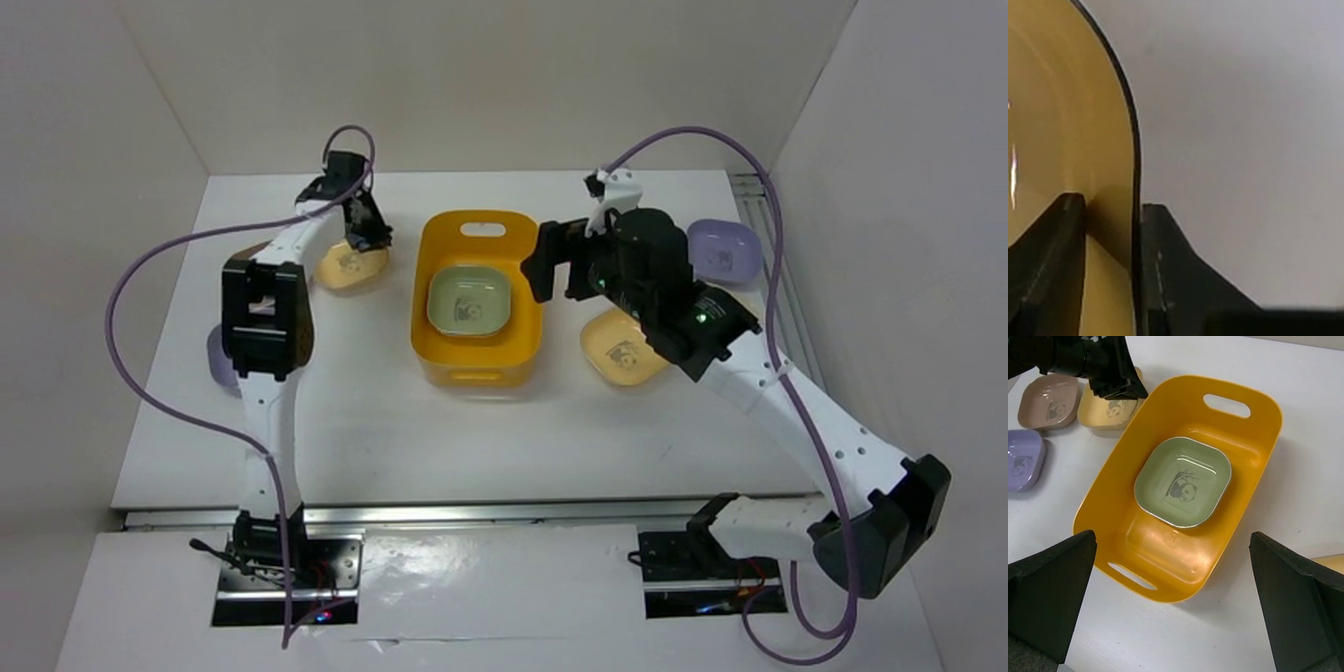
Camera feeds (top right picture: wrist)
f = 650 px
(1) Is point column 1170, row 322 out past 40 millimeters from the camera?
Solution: Yes.
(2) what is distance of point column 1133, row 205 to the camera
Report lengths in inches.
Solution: 6.3 inches.
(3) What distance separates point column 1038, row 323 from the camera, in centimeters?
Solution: 7.9 centimeters.
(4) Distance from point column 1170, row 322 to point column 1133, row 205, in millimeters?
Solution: 83 millimeters.
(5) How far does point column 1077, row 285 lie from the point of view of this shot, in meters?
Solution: 0.127 meters.
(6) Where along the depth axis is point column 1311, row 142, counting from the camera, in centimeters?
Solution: 19.2 centimeters.
